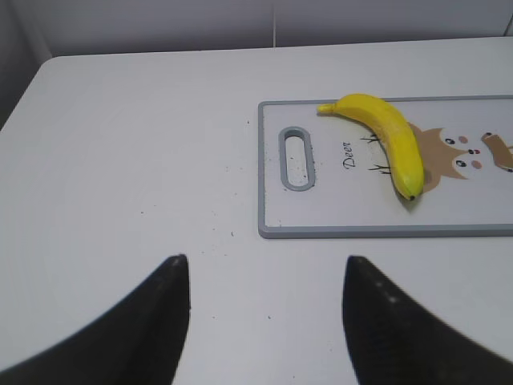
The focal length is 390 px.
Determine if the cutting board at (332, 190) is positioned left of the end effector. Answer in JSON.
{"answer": false}
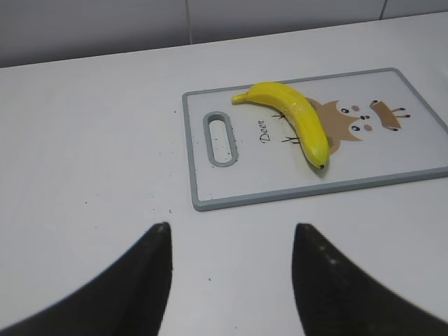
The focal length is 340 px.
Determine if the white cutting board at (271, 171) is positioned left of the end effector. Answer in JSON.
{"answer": false}
